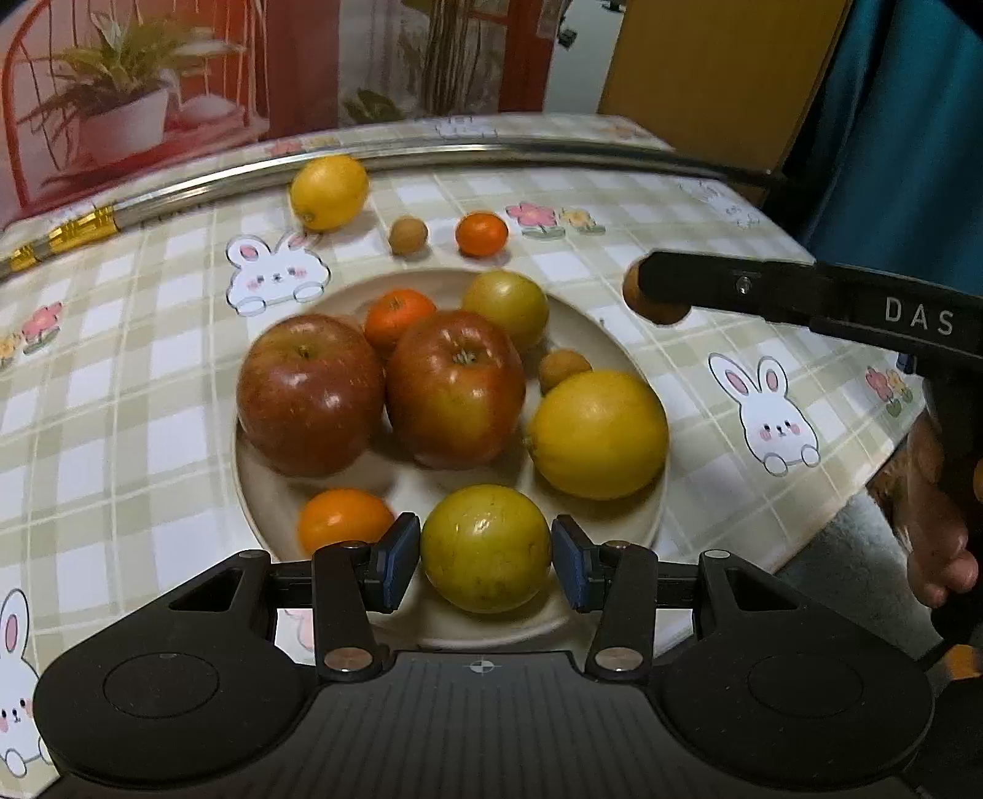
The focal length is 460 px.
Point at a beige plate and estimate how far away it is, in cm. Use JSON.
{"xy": [616, 353], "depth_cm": 23.4}
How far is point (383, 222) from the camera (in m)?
0.32
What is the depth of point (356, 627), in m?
0.07
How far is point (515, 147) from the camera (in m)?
0.39
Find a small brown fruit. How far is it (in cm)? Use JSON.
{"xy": [407, 235], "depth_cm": 28.6}
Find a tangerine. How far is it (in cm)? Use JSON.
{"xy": [481, 234], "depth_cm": 29.0}
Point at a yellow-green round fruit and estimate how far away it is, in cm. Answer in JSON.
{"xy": [486, 547], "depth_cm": 13.1}
